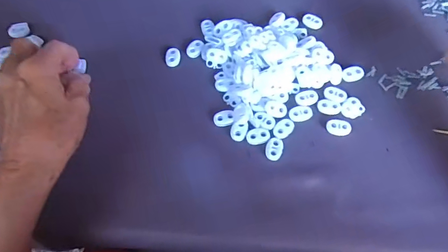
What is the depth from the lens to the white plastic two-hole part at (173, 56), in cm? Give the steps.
Edge pixels: (172, 47), (172, 67)
True size parallel to the image plane ~ 2.2 cm
Size in the image = 67 - 47 = 20 px
Focal length ~ 340 px
Distance from the camera = focal length * true size / size in the image = 340 * 2.2 / 20 = 37.4 cm
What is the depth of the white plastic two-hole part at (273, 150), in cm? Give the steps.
Edge pixels: (274, 137), (274, 161)
True size parallel to the image plane ~ 2.2 cm
Size in the image = 161 - 137 = 24 px
Distance from the camera = focal length * true size / size in the image = 340 * 2.2 / 24 = 31.2 cm
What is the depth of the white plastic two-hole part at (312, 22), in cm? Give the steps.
Edge pixels: (302, 18), (322, 25)
True size parallel to the image plane ~ 2.5 cm
Size in the image = sqrt((322 - 302)**2 + (25 - 18)**2) = 21 px
Distance from the camera = focal length * true size / size in the image = 340 * 2.5 / 21 = 40.5 cm
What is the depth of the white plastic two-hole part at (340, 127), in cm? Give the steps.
Edge pixels: (325, 125), (351, 130)
True size parallel to the image plane ~ 2.5 cm
Size in the image = sqrt((351 - 325)**2 + (130 - 125)**2) = 26 px
Distance from the camera = focal length * true size / size in the image = 340 * 2.5 / 26 = 32.7 cm
